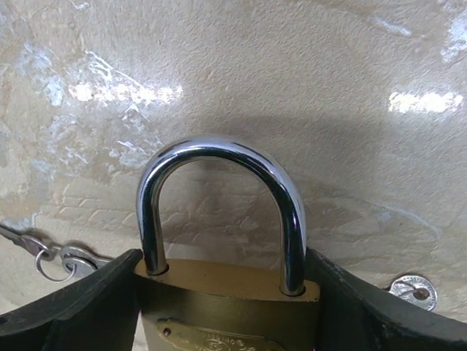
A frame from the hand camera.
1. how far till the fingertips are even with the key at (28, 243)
20 mm.
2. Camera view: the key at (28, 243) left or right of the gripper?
Left.
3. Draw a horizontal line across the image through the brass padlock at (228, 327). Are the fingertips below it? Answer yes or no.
No.
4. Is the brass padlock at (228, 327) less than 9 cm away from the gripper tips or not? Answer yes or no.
Yes.
